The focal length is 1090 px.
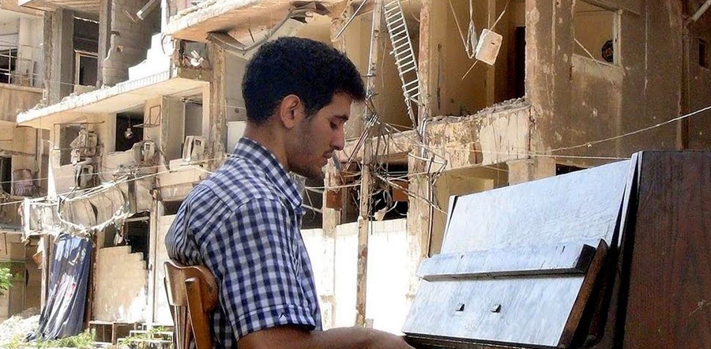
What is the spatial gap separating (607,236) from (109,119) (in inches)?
1055

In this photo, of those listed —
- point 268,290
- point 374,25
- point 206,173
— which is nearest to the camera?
point 268,290

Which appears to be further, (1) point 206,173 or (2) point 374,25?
(1) point 206,173

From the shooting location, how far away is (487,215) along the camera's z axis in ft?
16.0

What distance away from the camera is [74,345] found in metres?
26.2

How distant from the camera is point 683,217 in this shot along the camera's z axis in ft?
11.4

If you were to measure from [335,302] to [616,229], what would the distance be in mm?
17442

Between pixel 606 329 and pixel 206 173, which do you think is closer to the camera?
pixel 606 329

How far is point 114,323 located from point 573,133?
554 inches

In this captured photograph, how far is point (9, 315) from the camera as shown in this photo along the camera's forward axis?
110ft

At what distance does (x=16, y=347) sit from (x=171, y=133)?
614 cm

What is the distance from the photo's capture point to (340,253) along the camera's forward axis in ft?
67.7

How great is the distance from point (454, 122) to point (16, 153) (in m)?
19.4

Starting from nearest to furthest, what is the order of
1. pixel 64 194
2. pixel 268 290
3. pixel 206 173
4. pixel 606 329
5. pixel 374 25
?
pixel 268 290 < pixel 606 329 < pixel 374 25 < pixel 206 173 < pixel 64 194

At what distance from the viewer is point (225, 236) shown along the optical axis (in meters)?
2.73

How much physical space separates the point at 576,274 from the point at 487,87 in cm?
1657

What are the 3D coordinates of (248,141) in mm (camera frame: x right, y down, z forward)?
(-298, -91, 3053)

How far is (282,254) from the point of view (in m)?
2.72

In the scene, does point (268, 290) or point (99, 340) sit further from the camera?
point (99, 340)

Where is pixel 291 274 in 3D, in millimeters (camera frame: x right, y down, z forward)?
(-160, 251, 2749)

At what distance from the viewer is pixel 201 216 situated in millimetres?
2798

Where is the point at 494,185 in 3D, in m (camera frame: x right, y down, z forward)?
(2.52, 0.19, 19.73)

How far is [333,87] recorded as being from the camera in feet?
10.0
